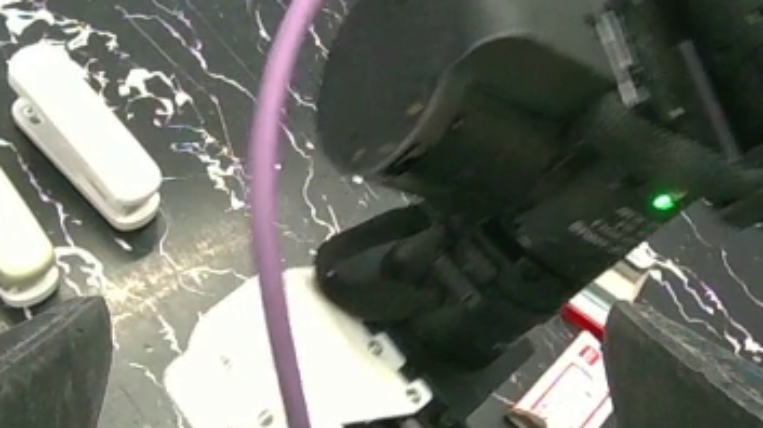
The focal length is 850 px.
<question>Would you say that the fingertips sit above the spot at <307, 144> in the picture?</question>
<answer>no</answer>
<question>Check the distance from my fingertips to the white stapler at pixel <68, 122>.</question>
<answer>0.328 metres</answer>
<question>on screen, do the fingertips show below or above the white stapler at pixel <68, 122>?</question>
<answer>below</answer>
